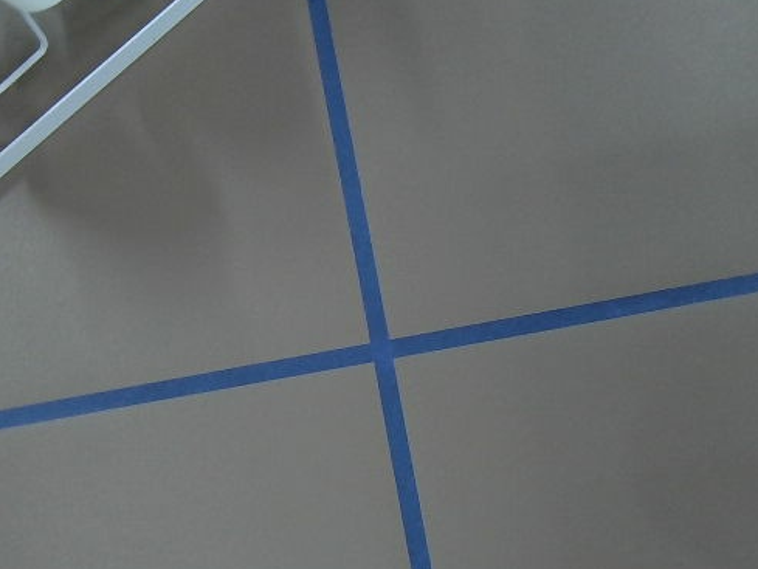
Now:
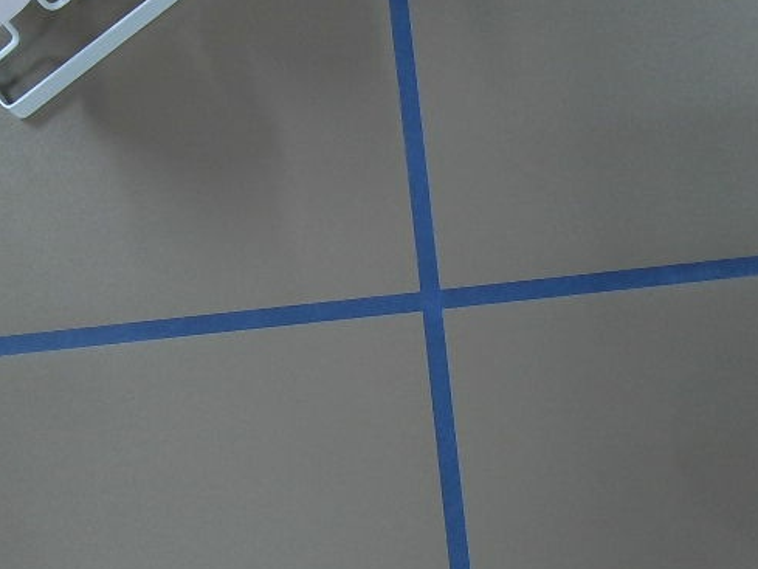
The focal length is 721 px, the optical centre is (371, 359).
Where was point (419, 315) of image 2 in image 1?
[371, 366]
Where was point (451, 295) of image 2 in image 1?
[401, 344]
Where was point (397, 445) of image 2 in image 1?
[358, 498]
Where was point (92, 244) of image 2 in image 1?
[44, 320]
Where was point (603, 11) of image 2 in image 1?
[527, 58]
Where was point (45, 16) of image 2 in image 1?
out of view
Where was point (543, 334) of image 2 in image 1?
[494, 376]
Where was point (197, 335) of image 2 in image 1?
[153, 403]
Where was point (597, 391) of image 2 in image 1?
[552, 429]
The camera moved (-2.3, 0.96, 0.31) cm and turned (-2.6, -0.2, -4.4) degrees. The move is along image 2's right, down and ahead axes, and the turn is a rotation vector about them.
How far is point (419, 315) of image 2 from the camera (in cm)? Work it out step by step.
Match in image 1: (371, 366)
Lens distortion: small
With the camera's turn undone = (371, 366) rotated by (2.6, 0.2, 4.4) degrees = (374, 333)
Shift in x = 374 - 419 = -45 px
Pixels from centre = 374 - 371 = 3 px
Depth = (focal length · move right - pixels from centre · move ahead) / shift = (721 · (-2.3) - 3 · 0.31) / (-45) = (-1658.3 - 0.93) / (-45) = -1659.23 / (-45) = 36.9 cm
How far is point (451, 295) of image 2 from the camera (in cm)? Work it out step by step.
Match in image 1: (401, 344)
Lens distortion: small
With the camera's turn undone = (401, 344) rotated by (2.6, 0.2, 4.4) degrees = (406, 314)
Shift in x = 406 - 451 = -45 px
Pixels from centre = 406 - 371 = 35 px
Depth = (focal length · move right - pixels from centre · move ahead) / shift = (721 · (-2.3) - 35 · 0.31) / (-45) = (-1658.3 - 10.85) / (-45) = -1669.15 / (-45) = 37.1 cm
